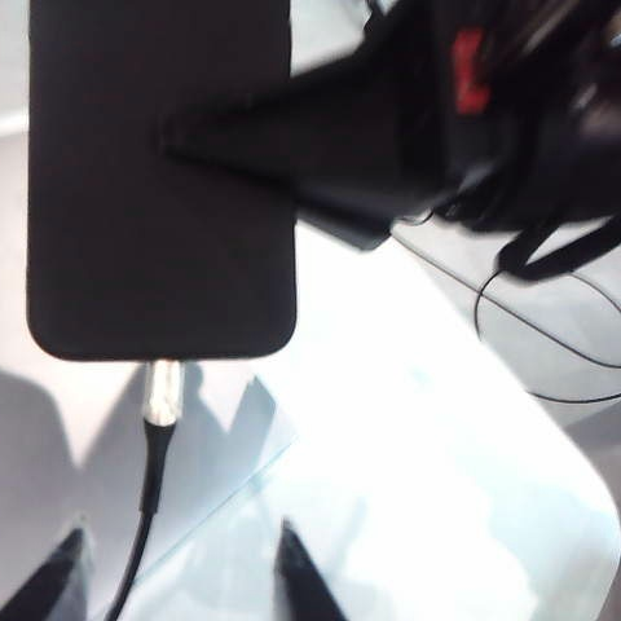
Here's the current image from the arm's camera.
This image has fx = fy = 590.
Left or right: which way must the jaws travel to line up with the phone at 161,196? I'm going with left.
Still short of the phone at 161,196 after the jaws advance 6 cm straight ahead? Yep.
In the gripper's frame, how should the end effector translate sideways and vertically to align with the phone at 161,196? Move 1.4 cm left and 2.7 cm up.
